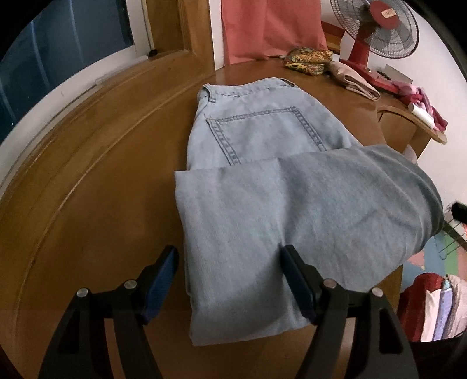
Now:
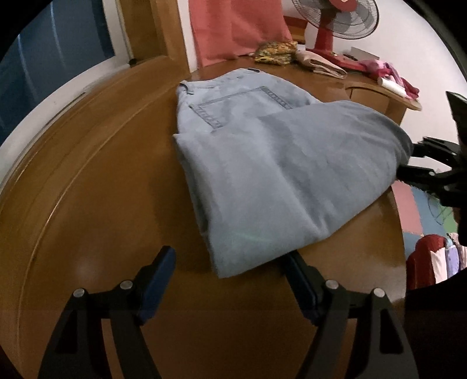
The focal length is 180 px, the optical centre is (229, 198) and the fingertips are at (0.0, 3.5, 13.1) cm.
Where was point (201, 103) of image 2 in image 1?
[221, 117]
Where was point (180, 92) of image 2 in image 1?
[201, 98]
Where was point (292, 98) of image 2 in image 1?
[323, 131]
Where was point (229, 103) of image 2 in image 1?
[251, 125]
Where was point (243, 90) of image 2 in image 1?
[271, 109]
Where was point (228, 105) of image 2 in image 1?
[249, 128]
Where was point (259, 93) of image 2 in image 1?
[287, 116]
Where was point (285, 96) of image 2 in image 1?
[315, 126]
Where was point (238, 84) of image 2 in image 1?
[266, 98]
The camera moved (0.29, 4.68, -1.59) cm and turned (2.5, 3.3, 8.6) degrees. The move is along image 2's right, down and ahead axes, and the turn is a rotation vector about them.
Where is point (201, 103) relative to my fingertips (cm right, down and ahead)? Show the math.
Same point in image 1: (221, 117)
Lens distortion: too large to triangulate
Estimated depth ~ 22.8 cm
Right of the camera ~ -3.9 cm
Down from the camera ~ -13.5 cm
Offset = (right, down, depth) - fingertips = (-3.9, -13.5, 22.8) - (0.0, 3.5, 13.1) = (-3.9, -17.0, 9.7) cm
Would closing now pinch that exact spot? no
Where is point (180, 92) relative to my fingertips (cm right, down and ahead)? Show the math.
Same point in image 1: (201, 98)
Lens distortion: too large to triangulate
Estimated depth ~ 26.0 cm
Right of the camera ~ -8.3 cm
Down from the camera ~ -18.0 cm
Offset = (right, down, depth) - fingertips = (-8.3, -18.0, 26.0) - (0.0, 3.5, 13.1) = (-8.3, -21.5, 12.9) cm
Would closing now pinch that exact spot? no
